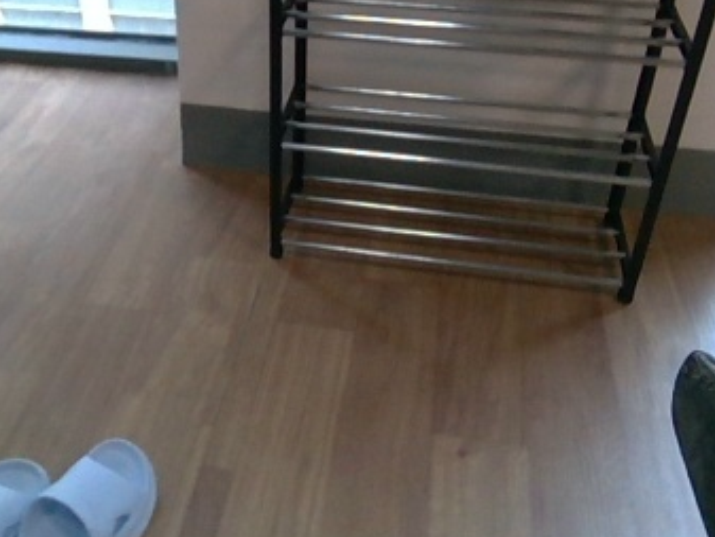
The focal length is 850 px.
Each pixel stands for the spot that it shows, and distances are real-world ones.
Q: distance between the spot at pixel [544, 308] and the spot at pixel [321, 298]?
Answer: about 28.1 centimeters
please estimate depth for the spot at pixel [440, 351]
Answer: about 103.9 centimeters
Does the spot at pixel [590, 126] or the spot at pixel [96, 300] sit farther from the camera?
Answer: the spot at pixel [590, 126]
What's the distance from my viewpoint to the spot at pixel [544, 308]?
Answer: about 111.2 centimeters
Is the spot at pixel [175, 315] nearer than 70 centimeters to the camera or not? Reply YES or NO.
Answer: NO
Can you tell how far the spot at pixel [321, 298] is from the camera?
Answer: about 109.6 centimeters
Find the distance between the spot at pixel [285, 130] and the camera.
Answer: about 129.3 centimeters
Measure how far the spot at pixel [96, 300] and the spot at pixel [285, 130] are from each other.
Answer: about 40.9 centimeters
